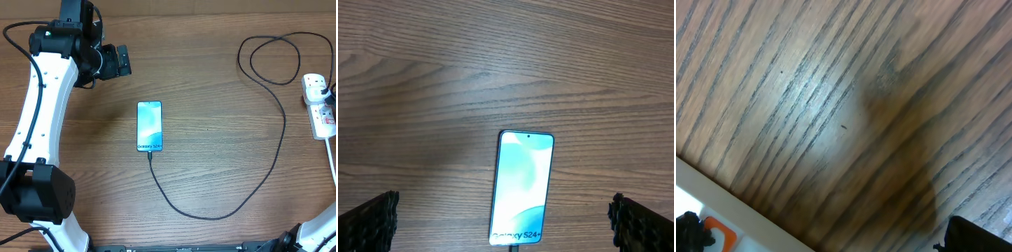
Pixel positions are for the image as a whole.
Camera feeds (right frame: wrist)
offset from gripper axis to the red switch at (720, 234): 4.3 centimetres left, 0.7 centimetres down.
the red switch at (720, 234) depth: 10.1 centimetres.
